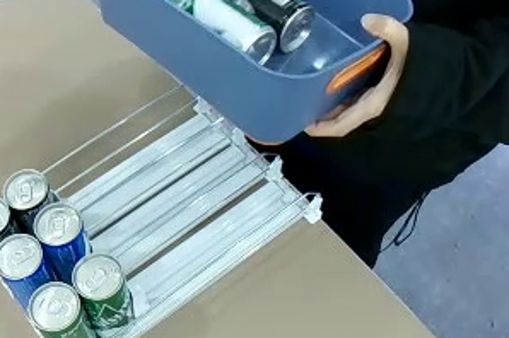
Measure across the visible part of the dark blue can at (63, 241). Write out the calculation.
Real size ≈ 4.7 cm
Endpoints: (44, 250), (84, 232)
Apparent size = sqrt((84 - 44)^2 + (250 - 232)^2) = 44 px
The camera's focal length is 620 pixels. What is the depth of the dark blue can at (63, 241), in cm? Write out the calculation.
Distance from the camera = focal length * real size / apparent size = 620 * 4.7 / 44 = 66.2 cm
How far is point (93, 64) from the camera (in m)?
0.917
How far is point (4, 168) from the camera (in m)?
0.834
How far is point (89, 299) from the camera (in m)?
0.600
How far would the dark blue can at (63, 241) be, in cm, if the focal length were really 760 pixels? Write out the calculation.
Distance from the camera = focal length * real size / apparent size = 760 * 4.7 / 44 = 81.2 cm
